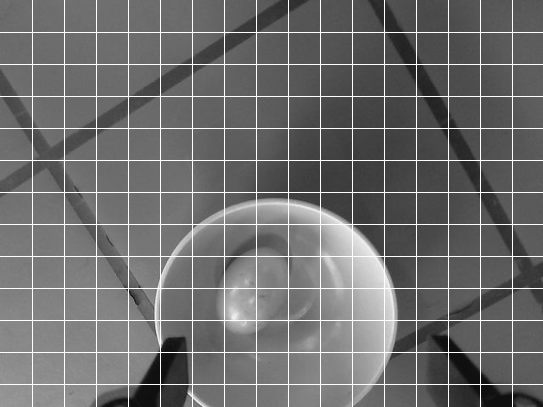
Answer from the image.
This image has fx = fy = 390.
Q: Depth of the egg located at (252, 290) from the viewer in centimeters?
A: 24.4 cm
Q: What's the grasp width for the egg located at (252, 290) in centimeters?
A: 4.3 cm
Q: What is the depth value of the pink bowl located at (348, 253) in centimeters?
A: 23.7 cm
